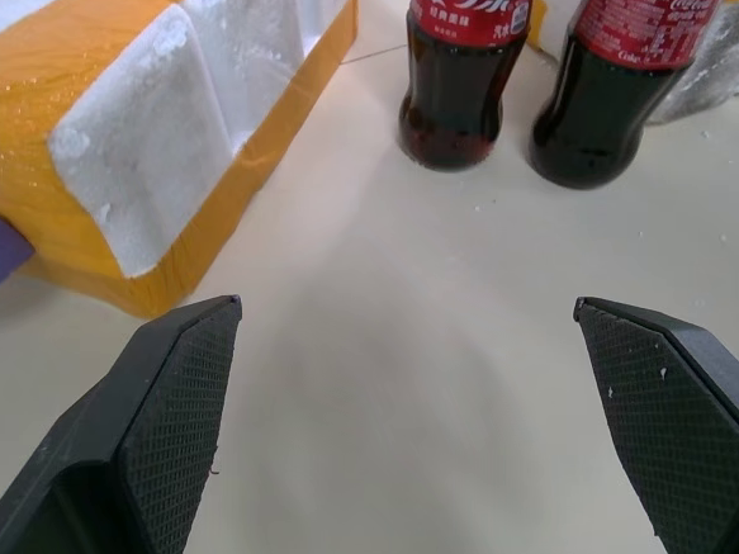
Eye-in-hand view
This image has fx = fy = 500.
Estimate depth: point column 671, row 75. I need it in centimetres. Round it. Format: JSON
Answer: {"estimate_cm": 21}
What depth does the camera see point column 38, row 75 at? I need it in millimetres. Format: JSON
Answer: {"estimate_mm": 155}
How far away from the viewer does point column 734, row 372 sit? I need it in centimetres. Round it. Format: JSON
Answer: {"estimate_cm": 7}
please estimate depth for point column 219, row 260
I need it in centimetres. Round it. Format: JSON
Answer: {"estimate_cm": 24}
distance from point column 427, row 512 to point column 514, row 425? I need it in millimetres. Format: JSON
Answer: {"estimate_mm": 47}
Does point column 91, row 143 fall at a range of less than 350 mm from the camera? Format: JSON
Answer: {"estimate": true}
